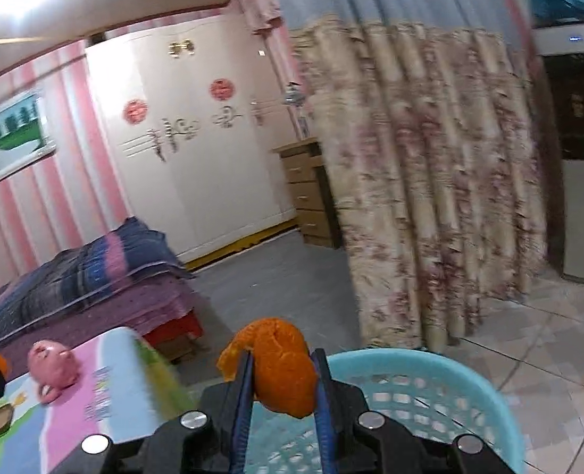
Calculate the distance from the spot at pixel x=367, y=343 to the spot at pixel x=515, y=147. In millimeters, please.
776 mm
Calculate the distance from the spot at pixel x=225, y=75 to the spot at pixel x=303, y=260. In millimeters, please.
1783 mm
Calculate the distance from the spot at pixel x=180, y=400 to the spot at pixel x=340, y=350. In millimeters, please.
707 mm
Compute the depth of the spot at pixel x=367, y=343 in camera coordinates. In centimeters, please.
85.4 cm
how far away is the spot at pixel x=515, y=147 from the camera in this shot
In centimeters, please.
84.2 cm
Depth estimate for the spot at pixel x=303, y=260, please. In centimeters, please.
214.5 cm
